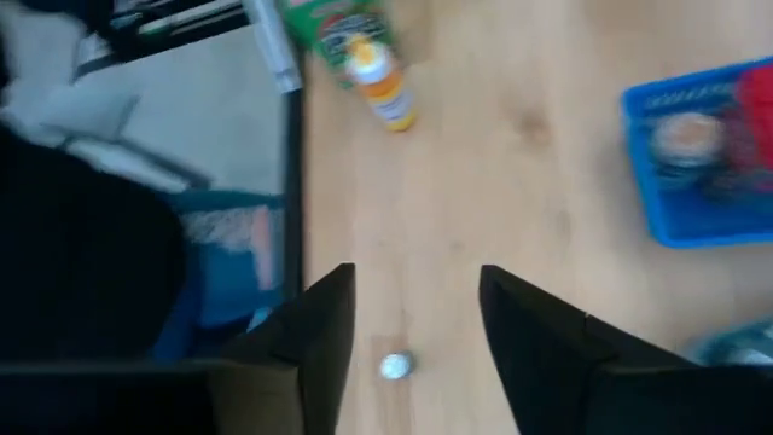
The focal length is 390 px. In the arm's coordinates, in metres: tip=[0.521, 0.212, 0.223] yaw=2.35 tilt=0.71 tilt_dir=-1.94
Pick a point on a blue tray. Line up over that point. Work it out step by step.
Blue tray: at (691, 221)
Going straight down, the gripper lands at: (492, 311)
Offset right in the picture ≈ 0.148 m
Offset up in the picture ≈ 0.063 m
Picture right, in the arm's axes = (cos(yaw), sin(yaw)) = (cos(2.35), sin(2.35)) = (-0.703, 0.711)
Picture up, in the arm's axes = (-sin(yaw), cos(yaw)) = (-0.711, -0.703)
Move = offset right × picture right + offset up × picture up = 0.148 × (-0.703, 0.711) + 0.063 × (-0.711, -0.703) = (-0.149, 0.061) m
New position = tip + move = (0.521, 0.212) + (-0.149, 0.061) = (0.372, 0.273) m
Distance to move = √((-0.149)² + 0.061²) = 0.161 m
Already lined up (within 0.02 m)? 0.161 ≥ 0.02, so no
